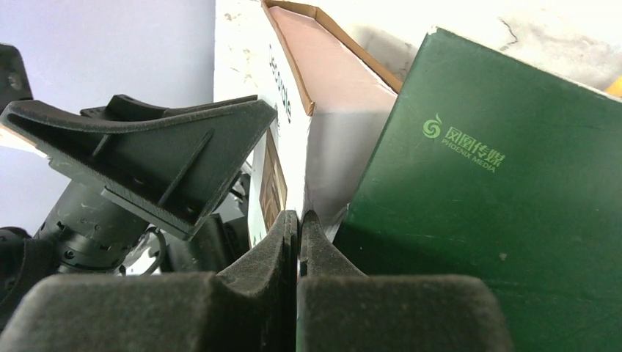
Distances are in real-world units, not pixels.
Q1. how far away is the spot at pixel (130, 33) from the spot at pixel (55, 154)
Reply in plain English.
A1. That's roughly 15.5 inches.

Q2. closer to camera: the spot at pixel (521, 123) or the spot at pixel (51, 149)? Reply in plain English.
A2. The spot at pixel (521, 123) is the nearer one.

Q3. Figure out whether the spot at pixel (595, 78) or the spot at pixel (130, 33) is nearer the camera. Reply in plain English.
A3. The spot at pixel (595, 78), by the look of it.

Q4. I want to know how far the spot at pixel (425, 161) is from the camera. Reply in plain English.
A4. Roughly 4.1 inches from the viewpoint.

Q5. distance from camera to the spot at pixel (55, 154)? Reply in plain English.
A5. Estimated at 5.9 inches.

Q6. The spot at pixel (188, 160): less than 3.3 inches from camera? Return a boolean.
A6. false

